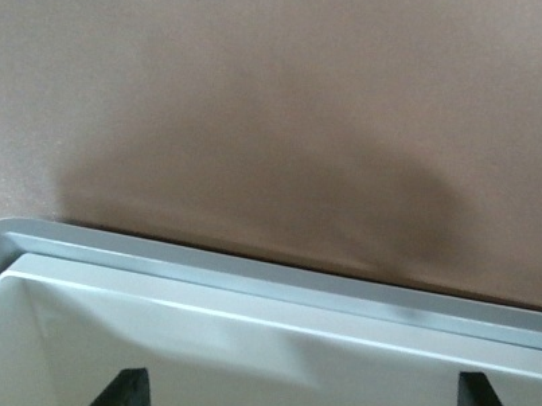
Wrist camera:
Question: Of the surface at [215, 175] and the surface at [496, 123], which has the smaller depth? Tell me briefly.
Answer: Pretty sure it's the surface at [496, 123].

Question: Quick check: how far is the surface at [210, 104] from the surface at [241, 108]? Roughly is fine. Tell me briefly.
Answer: My estimate is 0.01 m.

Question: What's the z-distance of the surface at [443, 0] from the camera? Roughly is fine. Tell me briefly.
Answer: 0.14 m.

